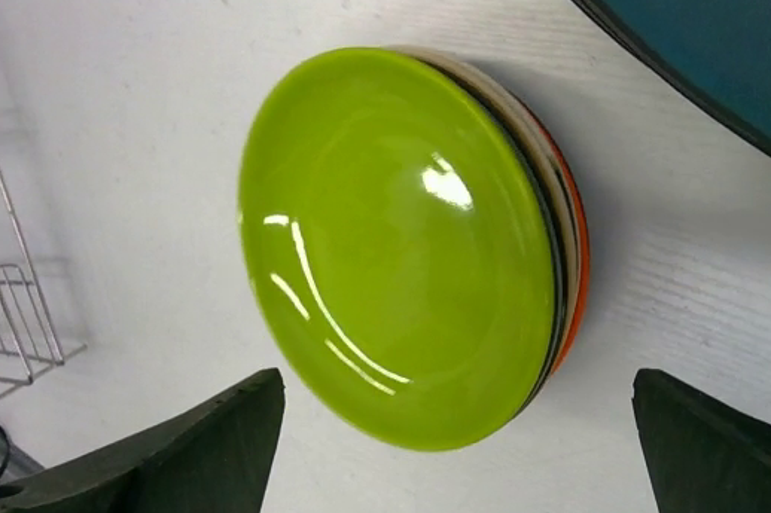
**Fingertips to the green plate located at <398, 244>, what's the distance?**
84 mm.

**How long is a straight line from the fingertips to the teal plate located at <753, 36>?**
126 mm.

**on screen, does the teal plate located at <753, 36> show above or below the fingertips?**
Above.

